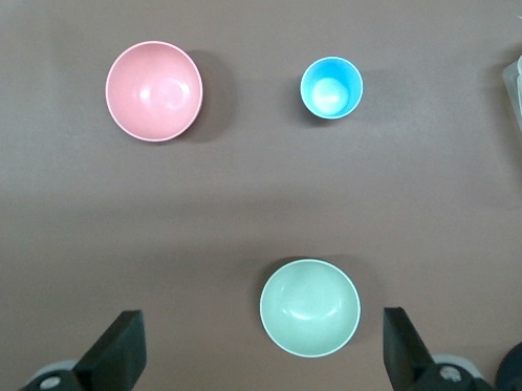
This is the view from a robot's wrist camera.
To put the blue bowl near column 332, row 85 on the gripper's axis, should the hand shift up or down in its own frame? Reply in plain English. For pointing at the blue bowl near column 332, row 85, the required vertical shift in the gripper's own frame is up.
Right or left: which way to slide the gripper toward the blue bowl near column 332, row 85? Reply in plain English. To center on the blue bowl near column 332, row 85, the arm must translate right.
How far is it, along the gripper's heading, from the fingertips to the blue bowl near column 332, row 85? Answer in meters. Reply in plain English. For the fingertips to be even with the blue bowl near column 332, row 85, the arm must advance 0.409 m.
